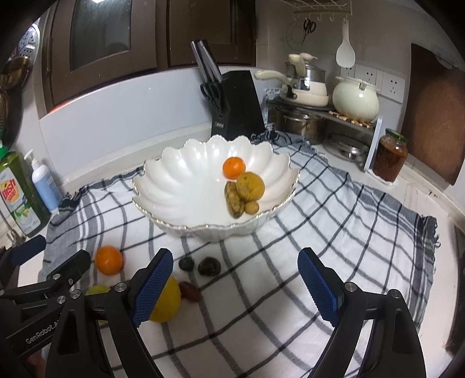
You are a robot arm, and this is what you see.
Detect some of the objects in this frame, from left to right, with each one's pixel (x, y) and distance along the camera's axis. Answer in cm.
yellow round fruit: [168, 304]; 14.9 cm
white scalloped bowl: [181, 191]; 34.8 cm
dark brown round fruit: [186, 263]; 22.0 cm
dark brown round fruit: [210, 266]; 21.0 cm
black knife block: [241, 114]; 47.0 cm
yellow round fruit: [250, 187]; 27.5 cm

